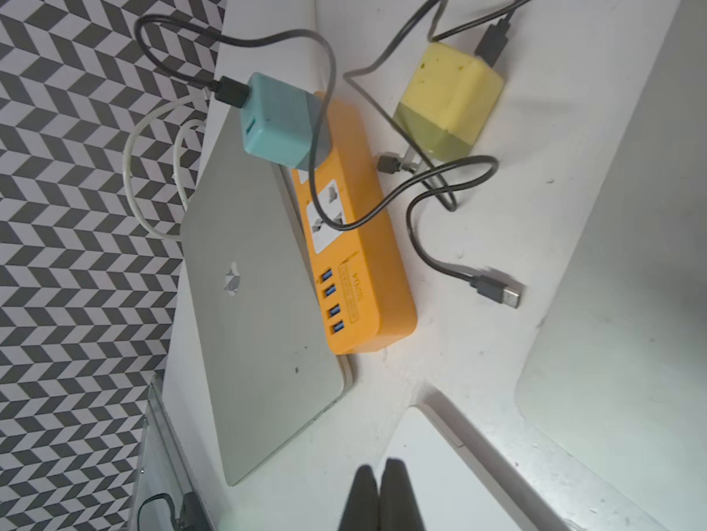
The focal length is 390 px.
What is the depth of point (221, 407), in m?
0.366
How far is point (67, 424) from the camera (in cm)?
60.2
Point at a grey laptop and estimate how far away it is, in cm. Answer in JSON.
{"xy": [275, 371], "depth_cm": 29.9}
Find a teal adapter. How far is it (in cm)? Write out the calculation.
Location: (279, 113)
Endpoints: (241, 108), (331, 141)
Size in the image = sqrt((331 - 241)^2 + (141 - 108)^2) = 96 px
Actual size ≈ 5.7 cm
Depth = focal length * actual size / size in the image = 390 * 5.7 / 96 = 23.2 cm
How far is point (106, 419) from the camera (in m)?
0.635
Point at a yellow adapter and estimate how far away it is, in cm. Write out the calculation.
Location: (453, 91)
Endpoints: (409, 83), (485, 121)
Size in the image = sqrt((485 - 409)^2 + (121 - 83)^2) = 85 px
Actual size ≈ 4.2 cm
Depth = focal length * actual size / size in the image = 390 * 4.2 / 85 = 19.3 cm
